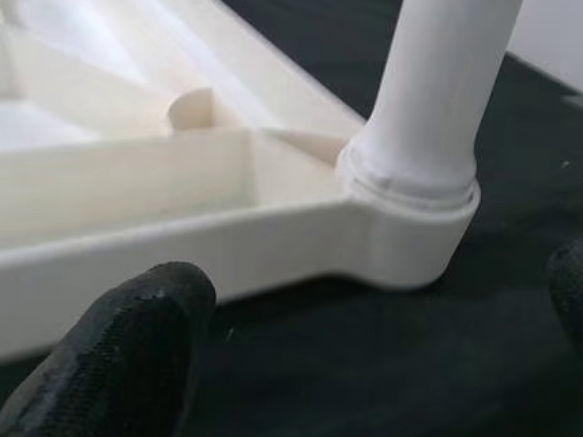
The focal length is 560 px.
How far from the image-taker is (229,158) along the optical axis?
0.816 feet

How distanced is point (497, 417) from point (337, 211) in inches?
3.81

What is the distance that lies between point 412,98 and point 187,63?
0.169 m

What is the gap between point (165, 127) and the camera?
10.62 inches

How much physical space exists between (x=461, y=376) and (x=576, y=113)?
371 millimetres

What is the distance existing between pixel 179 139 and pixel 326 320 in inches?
3.83

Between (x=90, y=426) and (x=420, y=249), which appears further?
(x=420, y=249)

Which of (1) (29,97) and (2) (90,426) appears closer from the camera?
(2) (90,426)

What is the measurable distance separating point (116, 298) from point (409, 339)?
0.497 ft

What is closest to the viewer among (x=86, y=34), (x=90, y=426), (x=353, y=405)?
(x=90, y=426)

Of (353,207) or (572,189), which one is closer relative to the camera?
(353,207)

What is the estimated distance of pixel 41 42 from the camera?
29.6cm

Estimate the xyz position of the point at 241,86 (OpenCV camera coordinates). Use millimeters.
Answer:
(-29, -79, 333)

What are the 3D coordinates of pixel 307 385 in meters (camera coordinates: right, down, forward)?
(0.005, 0.056, 0.187)

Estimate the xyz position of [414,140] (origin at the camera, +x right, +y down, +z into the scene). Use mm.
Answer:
(47, -30, 209)

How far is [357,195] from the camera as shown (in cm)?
22.1

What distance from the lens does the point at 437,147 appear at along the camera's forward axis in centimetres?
21.0

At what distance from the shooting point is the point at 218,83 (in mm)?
332

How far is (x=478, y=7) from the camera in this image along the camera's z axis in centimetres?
18.0

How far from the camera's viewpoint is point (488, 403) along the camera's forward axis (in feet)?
0.633

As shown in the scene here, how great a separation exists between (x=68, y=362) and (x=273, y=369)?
127 millimetres

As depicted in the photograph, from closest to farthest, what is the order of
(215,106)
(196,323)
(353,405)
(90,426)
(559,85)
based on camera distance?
1. (90,426)
2. (196,323)
3. (353,405)
4. (215,106)
5. (559,85)

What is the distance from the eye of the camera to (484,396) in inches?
7.67
